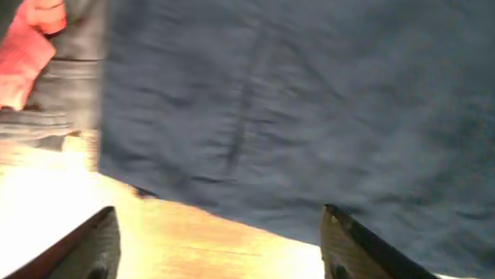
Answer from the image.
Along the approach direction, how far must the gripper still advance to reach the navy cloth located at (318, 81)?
~15 cm

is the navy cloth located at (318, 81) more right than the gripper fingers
yep

